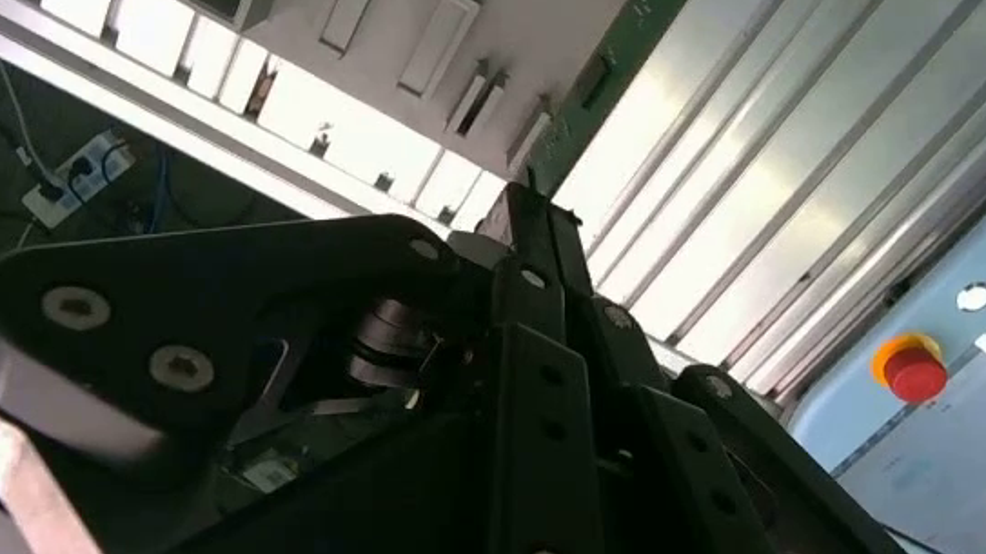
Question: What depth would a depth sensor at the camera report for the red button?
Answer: roughly 38.2 cm

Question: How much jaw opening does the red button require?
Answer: roughly 3.1 cm

